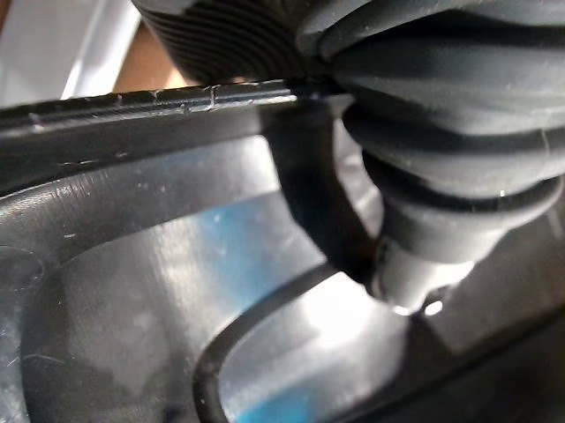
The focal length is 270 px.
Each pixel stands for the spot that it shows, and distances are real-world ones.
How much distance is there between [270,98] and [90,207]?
5.9 centimetres

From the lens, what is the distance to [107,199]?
76 mm

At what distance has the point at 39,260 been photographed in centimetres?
7.6

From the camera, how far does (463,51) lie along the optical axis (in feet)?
0.138

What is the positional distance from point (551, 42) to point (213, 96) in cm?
6.3

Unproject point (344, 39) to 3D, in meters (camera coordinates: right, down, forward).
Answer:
(0.011, -0.036, 0.053)

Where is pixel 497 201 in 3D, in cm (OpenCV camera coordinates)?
(4.5, -0.4, 5.9)

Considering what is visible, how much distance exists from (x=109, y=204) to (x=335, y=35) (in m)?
0.072

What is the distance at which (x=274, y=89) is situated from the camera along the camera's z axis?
0.062 metres

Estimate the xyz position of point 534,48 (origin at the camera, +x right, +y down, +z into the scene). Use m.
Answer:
(0.036, -0.025, 0.039)

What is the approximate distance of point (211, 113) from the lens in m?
0.062

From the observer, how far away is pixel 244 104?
62mm

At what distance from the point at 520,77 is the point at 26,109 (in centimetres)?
8.4

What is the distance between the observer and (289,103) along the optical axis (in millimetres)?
66

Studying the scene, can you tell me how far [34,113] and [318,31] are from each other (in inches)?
2.16

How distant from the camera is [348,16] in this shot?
0.054m

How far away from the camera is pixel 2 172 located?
0.197 ft

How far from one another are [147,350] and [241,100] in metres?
0.090
